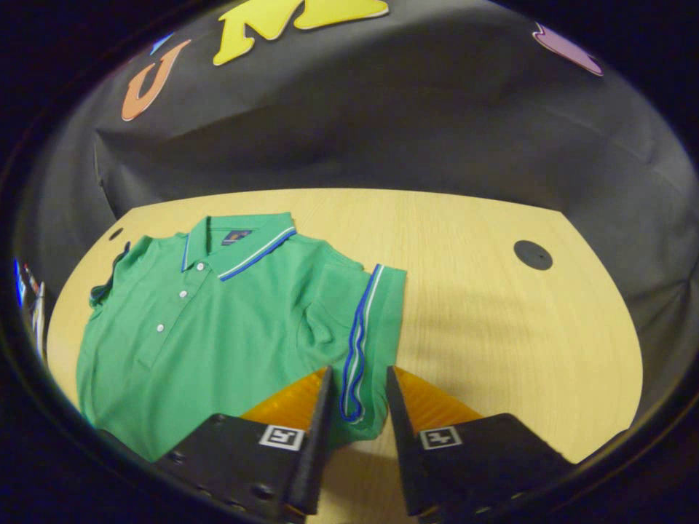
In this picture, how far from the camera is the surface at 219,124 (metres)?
0.33 m

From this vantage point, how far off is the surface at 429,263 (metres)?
0.22 m

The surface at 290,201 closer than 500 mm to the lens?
Yes

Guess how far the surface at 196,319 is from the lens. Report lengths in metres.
0.18 m

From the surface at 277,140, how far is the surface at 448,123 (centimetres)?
29 cm

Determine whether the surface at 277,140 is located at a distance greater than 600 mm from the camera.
No

